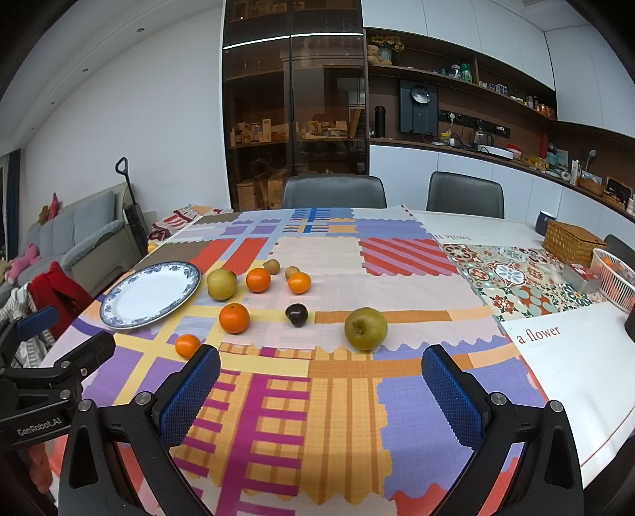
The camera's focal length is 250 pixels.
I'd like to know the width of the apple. 0.049 meters
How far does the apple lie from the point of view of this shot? 0.254 meters
